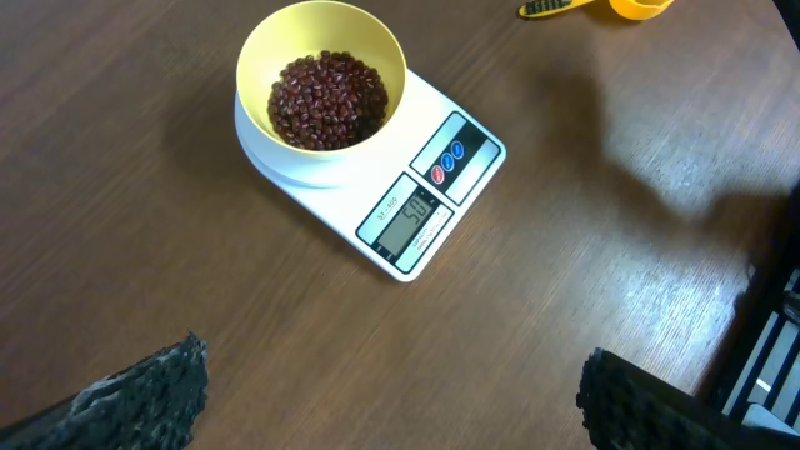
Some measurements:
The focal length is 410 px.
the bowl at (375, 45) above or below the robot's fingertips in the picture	above
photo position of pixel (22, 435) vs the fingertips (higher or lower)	lower
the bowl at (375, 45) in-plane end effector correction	left by 2.0 cm, then up by 5.9 cm
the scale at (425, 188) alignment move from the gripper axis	right by 2.1 cm, then down by 5.0 cm
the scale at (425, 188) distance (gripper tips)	25.6 cm
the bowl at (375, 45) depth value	31.5 cm
